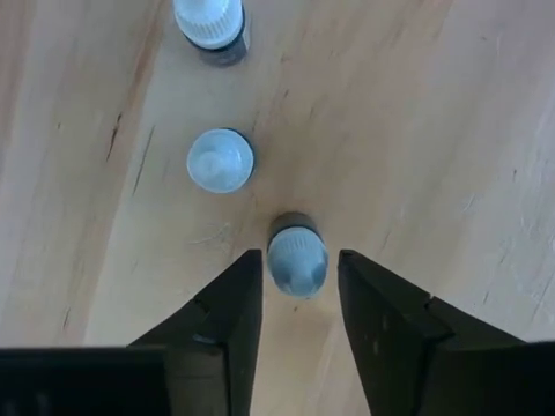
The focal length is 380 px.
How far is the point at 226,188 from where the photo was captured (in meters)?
0.102

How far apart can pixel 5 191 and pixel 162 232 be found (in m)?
0.060

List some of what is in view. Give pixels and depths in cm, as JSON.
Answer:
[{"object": "end bottle", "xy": [297, 257], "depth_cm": 10.2}]

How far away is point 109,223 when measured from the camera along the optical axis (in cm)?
13.8

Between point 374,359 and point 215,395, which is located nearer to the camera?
point 215,395

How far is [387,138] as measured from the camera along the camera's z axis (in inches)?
5.20

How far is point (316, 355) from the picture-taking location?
14.5 centimetres

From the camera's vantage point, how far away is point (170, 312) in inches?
5.64

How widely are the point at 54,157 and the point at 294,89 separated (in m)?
0.090

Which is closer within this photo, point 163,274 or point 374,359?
point 374,359

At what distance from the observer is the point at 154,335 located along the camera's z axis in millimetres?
61

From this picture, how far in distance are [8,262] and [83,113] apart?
2.55 inches

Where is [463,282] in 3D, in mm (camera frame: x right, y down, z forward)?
(69, 28, 140)

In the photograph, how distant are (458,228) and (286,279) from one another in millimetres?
74

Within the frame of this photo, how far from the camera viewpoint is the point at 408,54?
128mm

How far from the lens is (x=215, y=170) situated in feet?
0.306

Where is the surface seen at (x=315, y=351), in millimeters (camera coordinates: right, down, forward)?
(14, 55, 145)

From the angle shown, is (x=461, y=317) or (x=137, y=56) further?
(x=137, y=56)
